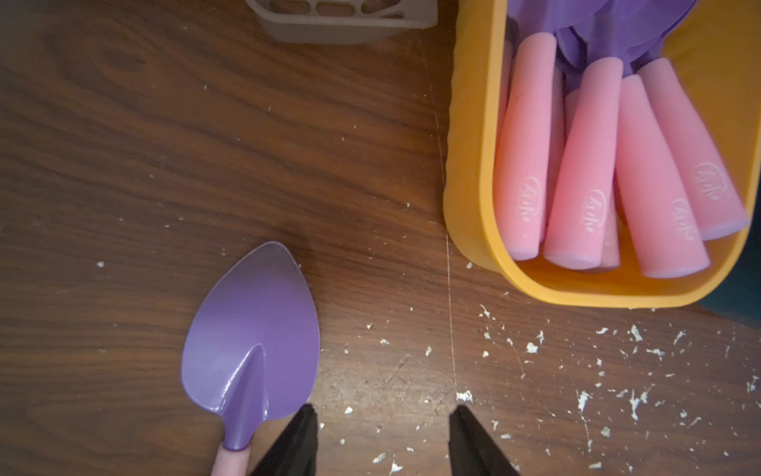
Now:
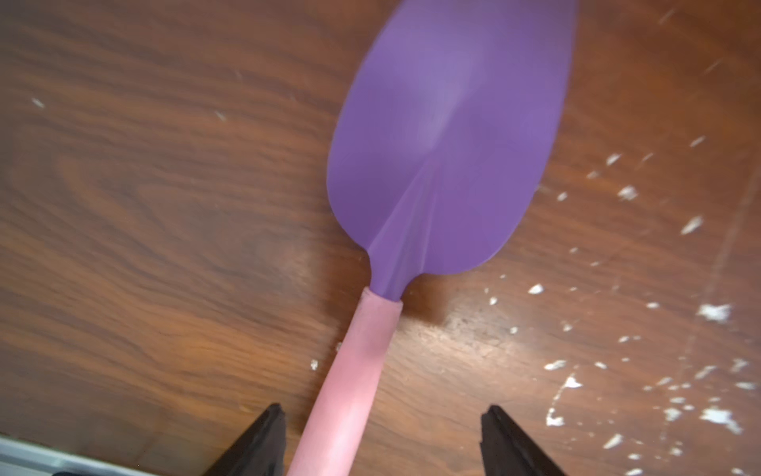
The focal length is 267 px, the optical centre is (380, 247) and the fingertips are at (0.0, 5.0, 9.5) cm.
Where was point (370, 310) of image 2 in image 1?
[222, 462]
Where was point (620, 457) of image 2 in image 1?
out of view
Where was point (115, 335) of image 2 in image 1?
out of view
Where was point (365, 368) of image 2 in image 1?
out of view
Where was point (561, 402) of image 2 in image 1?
out of view
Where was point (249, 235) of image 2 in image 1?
[127, 424]
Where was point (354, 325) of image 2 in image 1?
[213, 474]
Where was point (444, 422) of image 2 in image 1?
out of view
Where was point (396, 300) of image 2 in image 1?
[243, 448]
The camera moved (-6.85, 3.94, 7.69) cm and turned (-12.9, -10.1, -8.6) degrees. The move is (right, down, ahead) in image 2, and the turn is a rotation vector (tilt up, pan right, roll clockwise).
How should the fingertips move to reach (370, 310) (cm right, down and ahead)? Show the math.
Same point in image 1: (222, 462)
Lens distortion: small
Without the rotation = (222, 462) rotated by (12.9, 10.1, 8.6) degrees = (275, 348)
Shift in x = 275 - 370 = -95 px
Pixels from centre = 275 - 380 = -105 px
Depth = (focal length * move right - pixels from centre * move ahead) / shift = (267 * (-6.85) - (-105) * 7.69) / (-95) = (-1828.95 - (-807.45)) / (-95) = -1021.5 / (-95) = 10.8 cm
Right of the camera = (x - centre x) * depth / focal length = (370 - 380) * 10.8 / 267 = -0.4 cm
Down from the camera = (y - centre y) * depth / focal length = (310 - 247) * 10.8 / 267 = 2.5 cm
From the fingertips = (right, down, depth) - fingertips = (-0.4, 2.5, 10.8) - (0.0, 5.0, 9.5) = (-0.4, -2.5, 1.3) cm
Is that point where the fingertips would close? no
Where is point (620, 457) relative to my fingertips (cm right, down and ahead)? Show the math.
Same point in image 1: out of view, so can't triangulate
Depth by eye: about 14.7 cm
Right of the camera: about 13.4 cm
Down from the camera: about 10.9 cm
From the fingertips = (right, down, depth) - fingertips = (13.4, 10.9, 14.7) - (0.0, 5.0, 9.5) = (13.4, 5.9, 5.2) cm
Is that point where the fingertips would close? no
